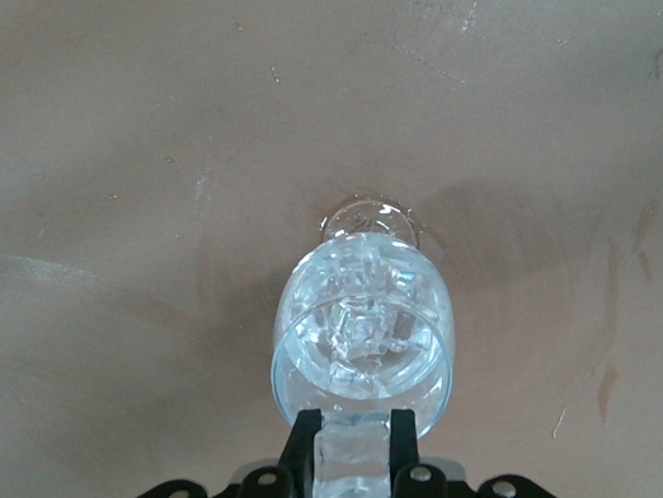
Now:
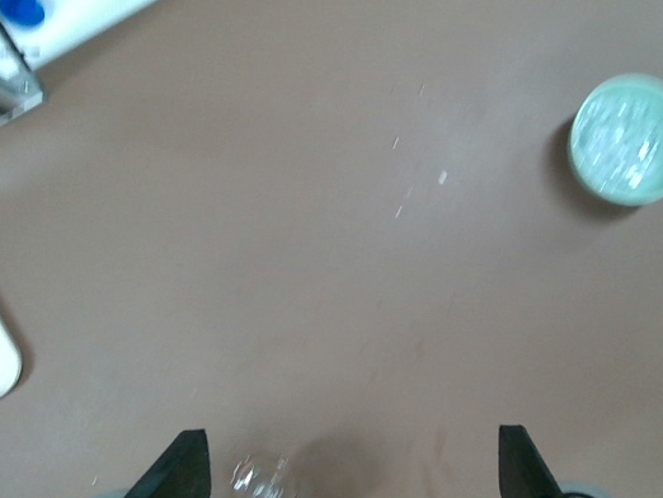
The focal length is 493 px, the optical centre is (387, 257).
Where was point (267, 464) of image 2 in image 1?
[376, 209]
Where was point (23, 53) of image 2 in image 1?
out of view
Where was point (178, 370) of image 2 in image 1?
[248, 29]
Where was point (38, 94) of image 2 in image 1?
out of view
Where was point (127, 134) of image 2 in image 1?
out of view
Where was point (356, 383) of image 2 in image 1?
[540, 100]
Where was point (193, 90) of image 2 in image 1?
out of view
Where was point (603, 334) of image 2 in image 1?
out of view
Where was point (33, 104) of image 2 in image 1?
out of view
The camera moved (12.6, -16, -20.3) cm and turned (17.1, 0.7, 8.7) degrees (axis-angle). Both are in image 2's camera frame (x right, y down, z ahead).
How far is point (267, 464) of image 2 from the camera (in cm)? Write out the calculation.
Match in image 1: (376, 209)
Lens distortion: small
With the camera's turn undone = (376, 209) rotated by (-17.1, -0.7, -8.7) degrees = (374, 360)
Parallax in x = 374 - 267 = 107 px
Pixels from centre = 374 - 387 = -13 px
Depth = (focal length * move right - pixels from centre * move ahead) / parallax = (493 * 12.6 - (-13) * (-20.3)) / 107 = (6211.8 - 263.9) / 107 = 5947.9 / 107 = 55.6 cm
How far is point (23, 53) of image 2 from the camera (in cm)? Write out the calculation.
Match in image 1: out of view, so can't triangulate
Depth by eye: about 54.8 cm
